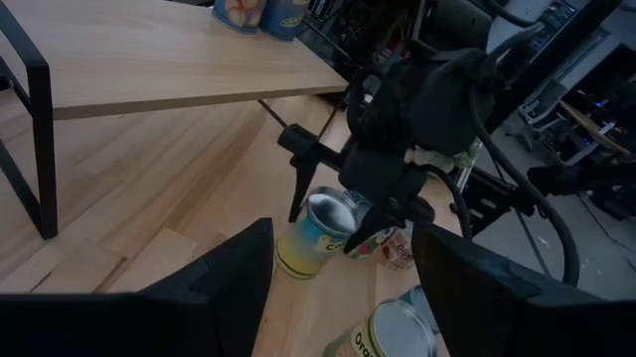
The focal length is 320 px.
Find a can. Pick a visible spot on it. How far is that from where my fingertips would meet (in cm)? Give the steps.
Where the fingertips would meet: at (349, 237), depth ≈ 11.0 cm
Can: at (321, 231), depth ≈ 34.6 cm
Ahead = object depth - fingertip depth = 34.6 - 11.0 = 23.6 cm
Right of the fingertips ≈ -0.9 cm
Down from the fingertips ≈ 3.5 cm
Distance = √(ahead² + right² + down²) = √(23.6² + (-0.9)² + 3.5²) = 23.9 cm
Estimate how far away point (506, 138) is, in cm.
421.7
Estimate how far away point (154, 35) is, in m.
0.34
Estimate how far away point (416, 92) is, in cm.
23.8
